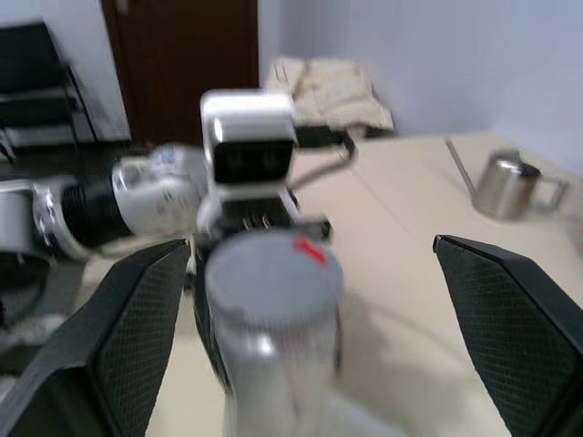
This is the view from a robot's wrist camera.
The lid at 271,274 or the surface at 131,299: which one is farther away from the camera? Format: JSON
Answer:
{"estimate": "lid at 271,274"}
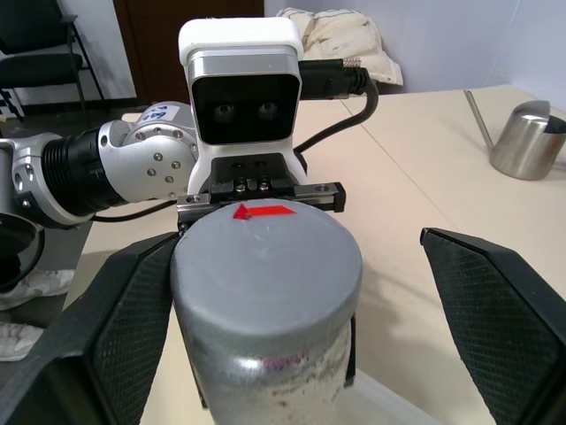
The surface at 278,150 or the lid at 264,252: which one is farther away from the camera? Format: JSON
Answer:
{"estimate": "surface at 278,150"}
